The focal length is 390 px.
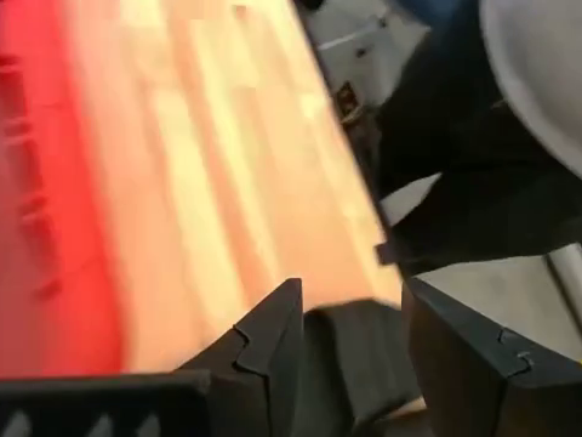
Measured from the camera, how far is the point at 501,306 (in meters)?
1.749

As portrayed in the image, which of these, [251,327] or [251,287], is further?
[251,287]

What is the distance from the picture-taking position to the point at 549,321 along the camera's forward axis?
1.845 m

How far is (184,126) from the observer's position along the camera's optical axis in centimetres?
41.1

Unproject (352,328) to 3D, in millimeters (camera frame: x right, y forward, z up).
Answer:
(52, 328, -93)

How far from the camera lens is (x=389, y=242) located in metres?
0.453

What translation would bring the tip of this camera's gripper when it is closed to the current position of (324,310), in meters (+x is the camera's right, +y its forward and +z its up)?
(0.012, 0.230, -0.059)

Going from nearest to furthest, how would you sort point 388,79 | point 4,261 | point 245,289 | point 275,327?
point 275,327 → point 4,261 → point 245,289 → point 388,79

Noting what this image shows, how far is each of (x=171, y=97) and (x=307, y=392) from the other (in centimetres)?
31.8

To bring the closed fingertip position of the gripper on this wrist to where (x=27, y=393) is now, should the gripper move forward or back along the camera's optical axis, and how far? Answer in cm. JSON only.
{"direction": "back", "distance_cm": 7.3}

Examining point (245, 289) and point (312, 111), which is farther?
point (312, 111)

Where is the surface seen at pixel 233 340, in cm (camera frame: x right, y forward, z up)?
(-1.0, 6.9, -2.1)

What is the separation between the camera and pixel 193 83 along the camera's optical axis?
0.439 m

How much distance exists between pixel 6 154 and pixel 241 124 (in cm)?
21.4

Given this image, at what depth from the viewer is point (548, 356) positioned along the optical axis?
2.37 inches

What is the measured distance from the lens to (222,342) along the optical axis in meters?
0.069

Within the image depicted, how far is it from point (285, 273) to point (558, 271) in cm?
222.0

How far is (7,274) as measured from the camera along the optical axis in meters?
0.287

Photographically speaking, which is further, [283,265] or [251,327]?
[283,265]

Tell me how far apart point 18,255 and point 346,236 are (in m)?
0.292

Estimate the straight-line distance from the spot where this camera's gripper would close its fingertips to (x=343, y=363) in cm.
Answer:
22.1

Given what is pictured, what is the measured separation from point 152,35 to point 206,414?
0.484 meters

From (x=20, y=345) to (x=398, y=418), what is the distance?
0.956 feet

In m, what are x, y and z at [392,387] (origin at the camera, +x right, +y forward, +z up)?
(0.085, 0.322, -0.142)

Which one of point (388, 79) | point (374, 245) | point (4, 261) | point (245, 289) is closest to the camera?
point (4, 261)

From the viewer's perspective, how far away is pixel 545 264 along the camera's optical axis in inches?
78.56

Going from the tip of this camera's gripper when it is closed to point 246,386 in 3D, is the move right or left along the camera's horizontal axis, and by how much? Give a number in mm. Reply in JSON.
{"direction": "left", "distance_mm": 23}
